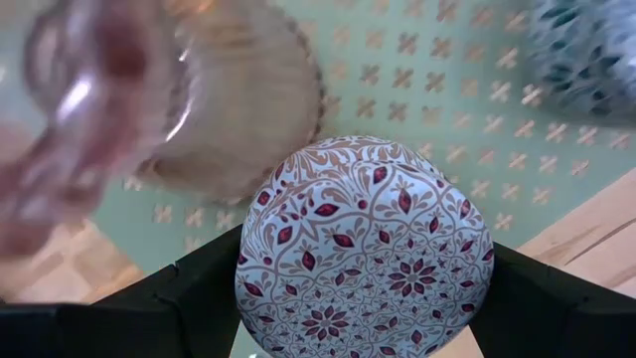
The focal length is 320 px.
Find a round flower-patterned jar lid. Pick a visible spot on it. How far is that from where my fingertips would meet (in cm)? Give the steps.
Where the fingertips would meet: at (350, 238), depth ≈ 11.0 cm
Round flower-patterned jar lid: at (365, 268), depth ≈ 7.1 cm
Forward = object depth − fingertip depth = 7.1 − 11.0 = -3.9 cm
Right of the fingertips ≈ 0.0 cm
Down from the fingertips ≈ 0.0 cm
Distance = √(forward² + right² + down²) = √((-3.9)² + 0.0² + 0.0²) = 3.9 cm
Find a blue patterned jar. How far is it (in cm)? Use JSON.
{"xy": [581, 29], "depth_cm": 7.6}
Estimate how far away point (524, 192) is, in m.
0.116
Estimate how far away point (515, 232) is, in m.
0.119
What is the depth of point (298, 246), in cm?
6.9
